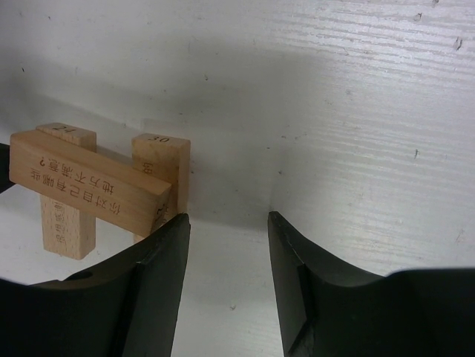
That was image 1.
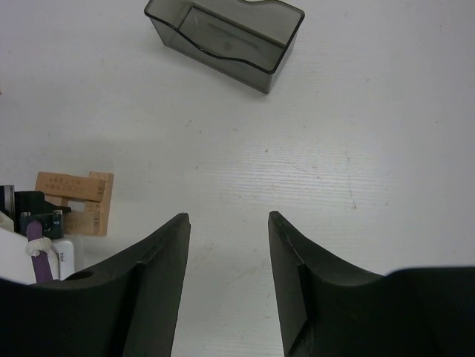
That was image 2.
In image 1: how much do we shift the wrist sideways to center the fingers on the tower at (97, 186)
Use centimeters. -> Looks like 6cm to the left.
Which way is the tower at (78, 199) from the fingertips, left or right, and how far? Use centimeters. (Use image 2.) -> About 19cm to the left, I think.
